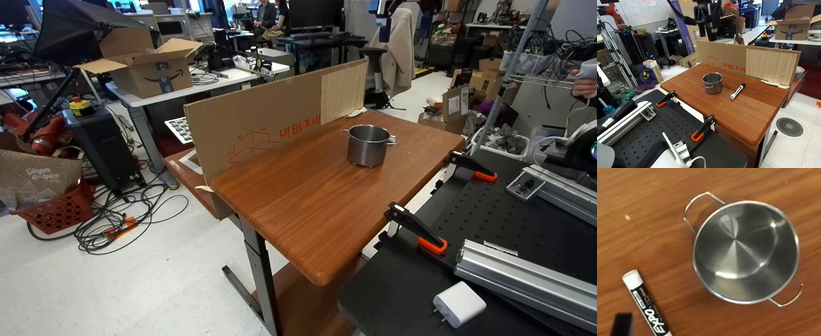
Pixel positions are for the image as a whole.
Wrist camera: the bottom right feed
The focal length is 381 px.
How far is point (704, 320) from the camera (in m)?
0.435
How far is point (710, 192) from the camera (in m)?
0.392
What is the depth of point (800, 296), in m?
0.425
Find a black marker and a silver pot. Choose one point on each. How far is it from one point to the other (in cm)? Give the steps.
Black marker: pixel (652, 317), depth ~ 41.6 cm
Silver pot: pixel (747, 259), depth ~ 41.2 cm
Difference in the image plane ~ 12.0 cm
Depth difference = 41.6 - 41.2 = 0.4 cm
Straight-line distance = sqrt(difference in the image plane**2 + depth difference**2) = sqrt(12.0**2 + 0.4**2) = 12.0 cm
